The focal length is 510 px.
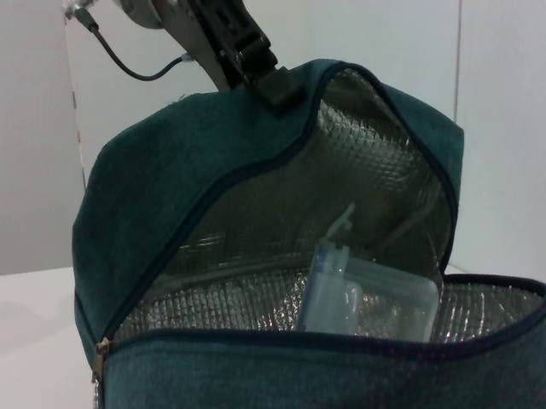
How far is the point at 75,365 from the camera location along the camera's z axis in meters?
0.43

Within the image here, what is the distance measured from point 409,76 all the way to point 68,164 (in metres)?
0.99

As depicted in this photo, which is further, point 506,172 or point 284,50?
point 284,50

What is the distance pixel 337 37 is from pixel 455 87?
23.7cm

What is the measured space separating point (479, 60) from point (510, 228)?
169 mm

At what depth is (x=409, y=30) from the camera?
596 millimetres

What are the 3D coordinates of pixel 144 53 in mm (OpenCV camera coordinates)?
(-319, -364, 1238)

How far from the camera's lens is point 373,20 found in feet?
2.14

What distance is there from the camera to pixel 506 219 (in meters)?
0.52

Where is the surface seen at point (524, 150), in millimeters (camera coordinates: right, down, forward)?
(228, -52, 484)

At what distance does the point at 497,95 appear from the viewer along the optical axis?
0.50m

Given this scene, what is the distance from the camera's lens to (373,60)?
664 mm

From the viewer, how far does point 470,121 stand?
1.757 feet

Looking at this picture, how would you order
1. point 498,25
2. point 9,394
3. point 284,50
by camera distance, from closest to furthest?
point 9,394 → point 498,25 → point 284,50

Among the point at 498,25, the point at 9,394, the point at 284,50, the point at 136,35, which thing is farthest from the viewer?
the point at 136,35

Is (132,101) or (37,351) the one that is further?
(132,101)

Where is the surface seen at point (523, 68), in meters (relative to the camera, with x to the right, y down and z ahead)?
(0.220, -0.124, 0.470)

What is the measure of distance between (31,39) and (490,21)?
1104 millimetres

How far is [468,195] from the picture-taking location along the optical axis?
556 millimetres

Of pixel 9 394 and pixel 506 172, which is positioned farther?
pixel 506 172

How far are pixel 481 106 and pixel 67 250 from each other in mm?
1154

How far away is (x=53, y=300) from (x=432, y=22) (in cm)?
50.3

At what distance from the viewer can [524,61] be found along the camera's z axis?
468 millimetres
